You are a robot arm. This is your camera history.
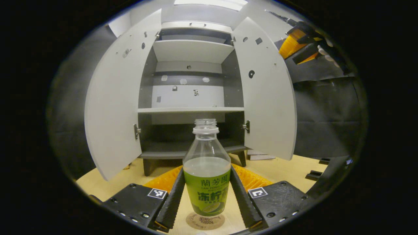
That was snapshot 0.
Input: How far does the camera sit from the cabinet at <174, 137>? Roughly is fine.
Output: ~63 centimetres
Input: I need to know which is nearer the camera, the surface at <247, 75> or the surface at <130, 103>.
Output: The surface at <130, 103>
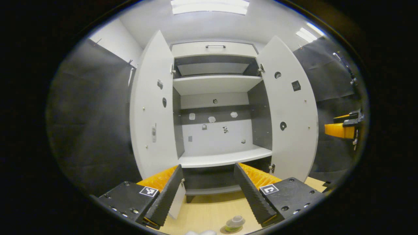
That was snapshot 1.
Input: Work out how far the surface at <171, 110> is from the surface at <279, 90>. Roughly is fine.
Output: ~48 centimetres
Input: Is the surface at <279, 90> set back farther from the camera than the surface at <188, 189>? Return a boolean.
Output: False
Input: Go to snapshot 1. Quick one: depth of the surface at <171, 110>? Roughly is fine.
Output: ~41 centimetres
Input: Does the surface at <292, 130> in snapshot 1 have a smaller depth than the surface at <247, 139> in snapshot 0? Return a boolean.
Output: True
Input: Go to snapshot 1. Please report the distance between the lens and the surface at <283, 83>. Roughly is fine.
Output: ~32 centimetres
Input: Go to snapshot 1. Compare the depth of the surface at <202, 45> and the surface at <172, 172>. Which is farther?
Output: The surface at <202, 45>
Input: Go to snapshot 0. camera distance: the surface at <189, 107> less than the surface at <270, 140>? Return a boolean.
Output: False
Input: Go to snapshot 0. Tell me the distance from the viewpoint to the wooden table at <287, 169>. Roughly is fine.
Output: ~36 centimetres
